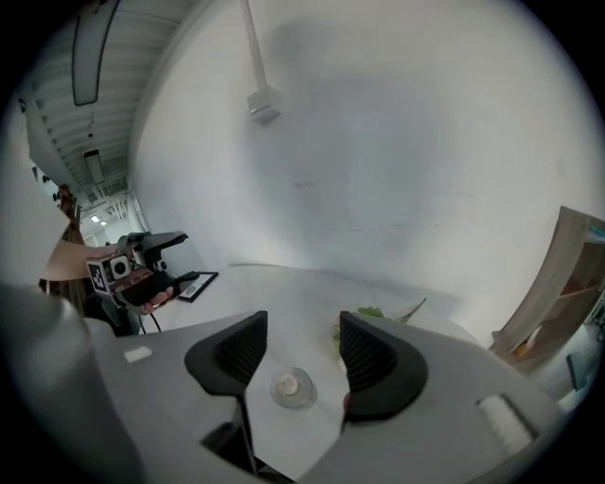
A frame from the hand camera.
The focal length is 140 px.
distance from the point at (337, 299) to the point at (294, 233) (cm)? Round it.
26 centimeters

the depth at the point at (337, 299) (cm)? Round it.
40 centimeters

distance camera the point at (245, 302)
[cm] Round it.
45 centimeters

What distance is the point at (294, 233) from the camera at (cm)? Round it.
51 centimeters

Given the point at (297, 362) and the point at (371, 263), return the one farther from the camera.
the point at (371, 263)

